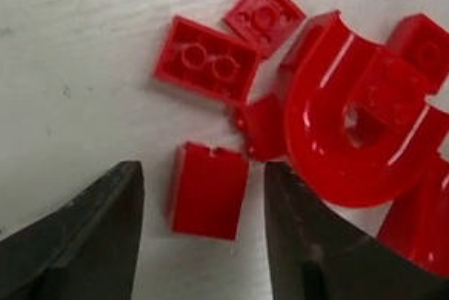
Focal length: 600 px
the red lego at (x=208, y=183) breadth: 0.7 inches
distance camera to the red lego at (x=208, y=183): 5.6 inches
